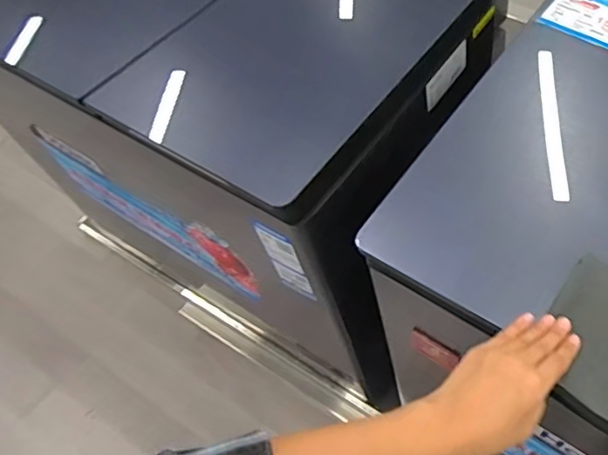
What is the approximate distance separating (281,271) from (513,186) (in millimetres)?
371

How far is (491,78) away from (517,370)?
1.407 feet

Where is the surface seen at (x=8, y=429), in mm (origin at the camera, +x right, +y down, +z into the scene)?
(-678, 481, 1636)

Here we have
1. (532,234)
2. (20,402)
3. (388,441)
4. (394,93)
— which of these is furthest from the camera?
(20,402)

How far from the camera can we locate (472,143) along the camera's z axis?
71.5 centimetres

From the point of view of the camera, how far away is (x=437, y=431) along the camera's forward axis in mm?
424

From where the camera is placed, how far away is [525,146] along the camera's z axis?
0.769 metres

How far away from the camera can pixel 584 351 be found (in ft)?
1.552

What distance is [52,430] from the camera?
5.382 feet

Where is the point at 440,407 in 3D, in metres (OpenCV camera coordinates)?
(0.109, 0.139, 0.434)

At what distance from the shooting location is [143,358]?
163.4cm

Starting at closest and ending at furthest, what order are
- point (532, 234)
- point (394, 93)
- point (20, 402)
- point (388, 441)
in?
1. point (388, 441)
2. point (394, 93)
3. point (532, 234)
4. point (20, 402)

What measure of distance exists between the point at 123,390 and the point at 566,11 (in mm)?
1424

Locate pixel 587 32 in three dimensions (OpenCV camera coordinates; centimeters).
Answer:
(40.3, -27.9, 71.5)

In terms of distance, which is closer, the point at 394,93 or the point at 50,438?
the point at 394,93

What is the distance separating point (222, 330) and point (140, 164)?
67.7 centimetres

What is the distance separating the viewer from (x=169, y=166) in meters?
1.191

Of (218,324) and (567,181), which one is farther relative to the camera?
(218,324)

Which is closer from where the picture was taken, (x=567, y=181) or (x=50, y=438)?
(x=567, y=181)

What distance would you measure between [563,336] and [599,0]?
21.74 inches

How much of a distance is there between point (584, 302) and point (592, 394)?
0.087 meters

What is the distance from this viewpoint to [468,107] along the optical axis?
0.695 m

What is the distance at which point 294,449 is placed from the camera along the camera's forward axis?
40.2cm
